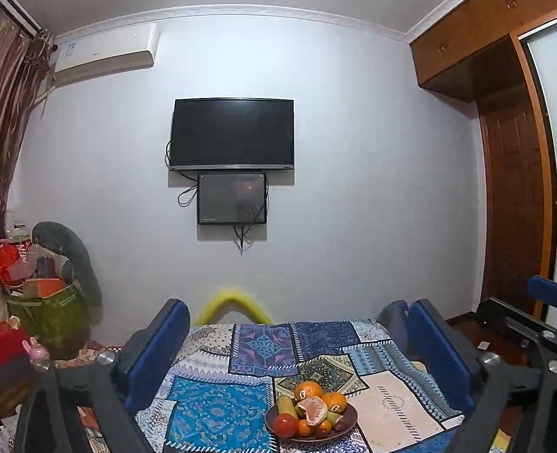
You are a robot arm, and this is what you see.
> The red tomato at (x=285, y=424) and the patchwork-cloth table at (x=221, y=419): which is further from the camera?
the patchwork-cloth table
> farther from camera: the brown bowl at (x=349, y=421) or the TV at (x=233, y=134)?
the TV
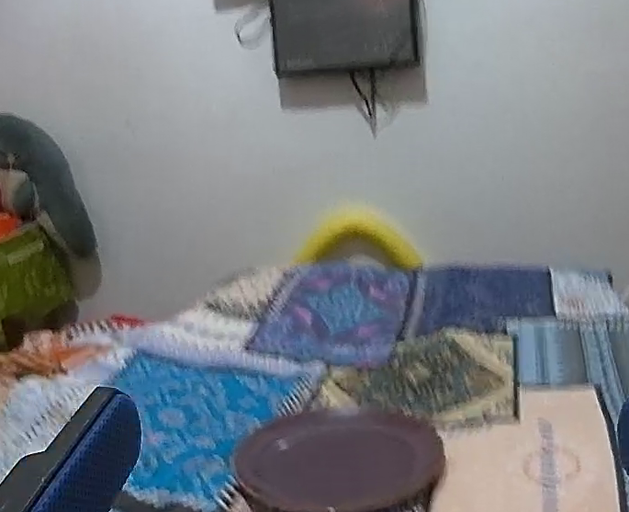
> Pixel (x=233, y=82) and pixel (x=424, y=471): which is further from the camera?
pixel (x=233, y=82)
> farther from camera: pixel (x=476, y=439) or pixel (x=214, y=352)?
pixel (x=214, y=352)
